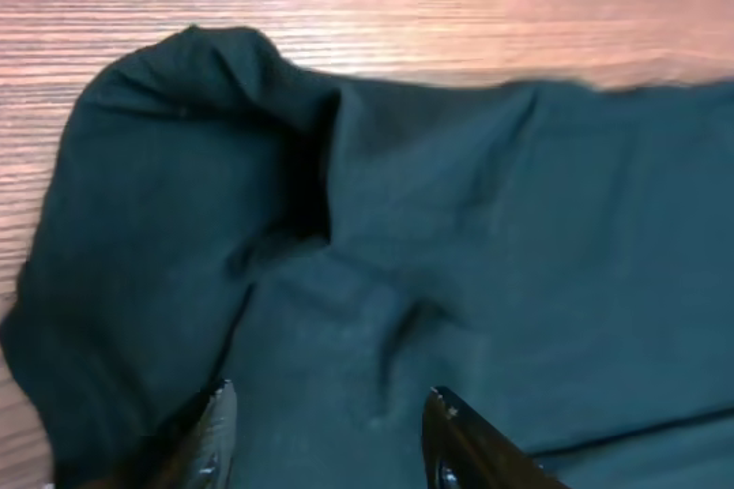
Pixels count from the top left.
distance left right from fingers to the black cloth @ column 492, row 243? right by 9.2 cm
How much reach is still needed along the approach axis to get level with the black cloth @ column 492, row 243? approximately 15.8 cm
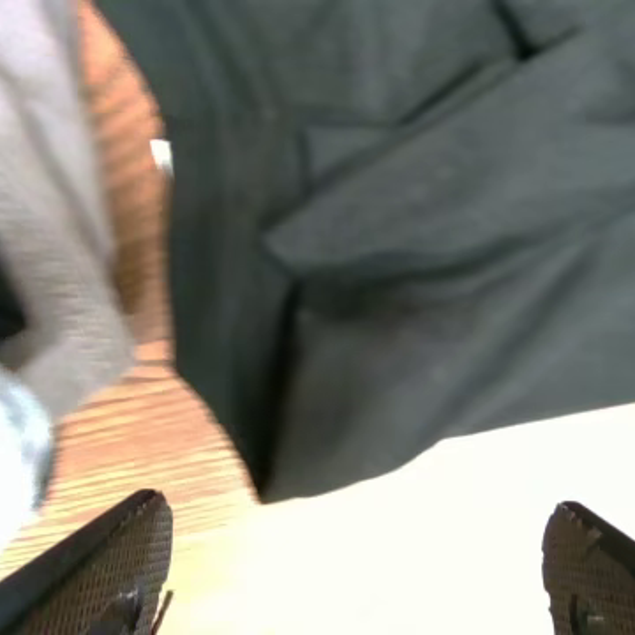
distance left right from fingers to the black cloth @ column 545, row 209? right by 7.4 cm
How much reach is still needed along the approach axis to get level with the black cloth @ column 545, row 209? approximately 15.6 cm
